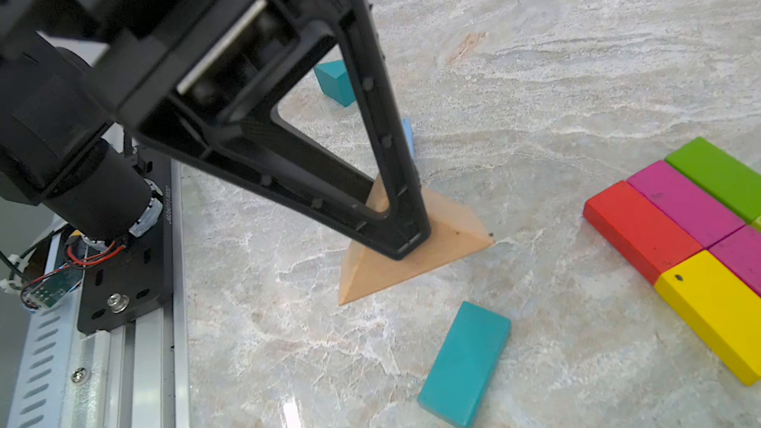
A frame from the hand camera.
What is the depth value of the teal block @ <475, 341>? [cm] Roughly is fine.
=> 22 centimeters
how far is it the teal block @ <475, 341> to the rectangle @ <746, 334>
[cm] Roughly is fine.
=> 13 centimeters
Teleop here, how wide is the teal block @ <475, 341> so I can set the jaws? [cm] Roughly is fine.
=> 3 centimeters
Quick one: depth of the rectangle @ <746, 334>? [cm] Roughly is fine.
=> 19 centimeters
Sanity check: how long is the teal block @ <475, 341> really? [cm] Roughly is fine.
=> 6 centimeters
